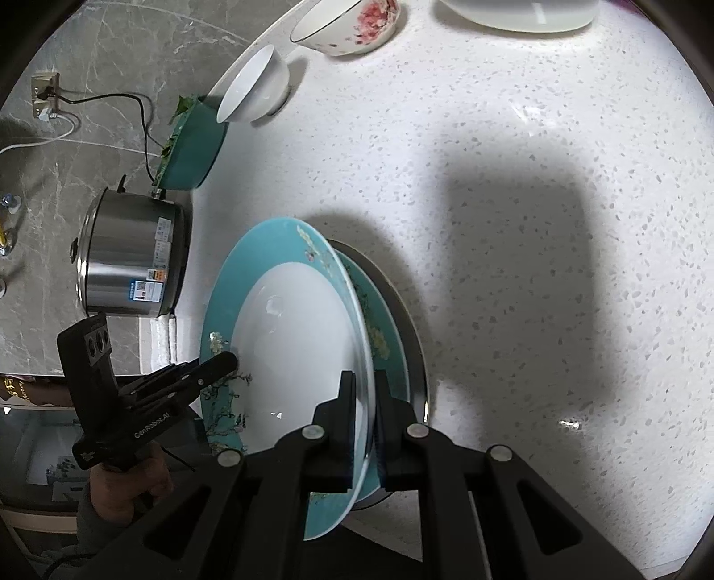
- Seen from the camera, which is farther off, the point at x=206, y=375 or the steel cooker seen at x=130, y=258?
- The steel cooker seen at x=130, y=258.
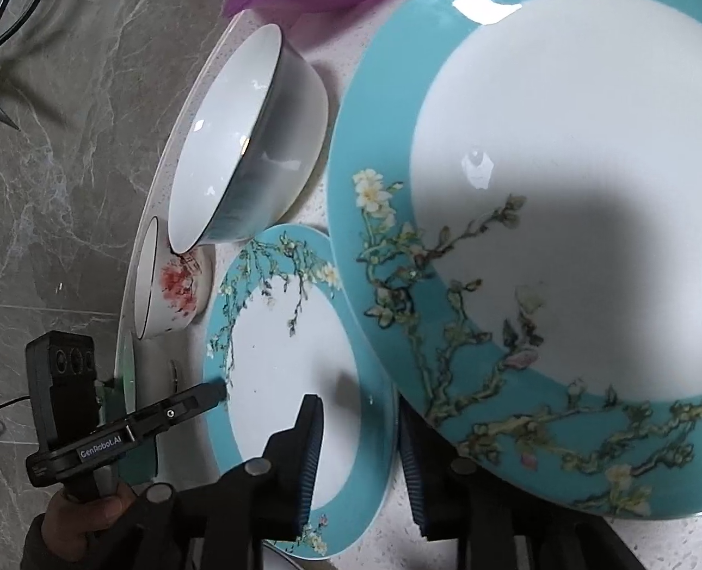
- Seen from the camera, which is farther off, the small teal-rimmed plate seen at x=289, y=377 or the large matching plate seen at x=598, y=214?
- The small teal-rimmed plate.
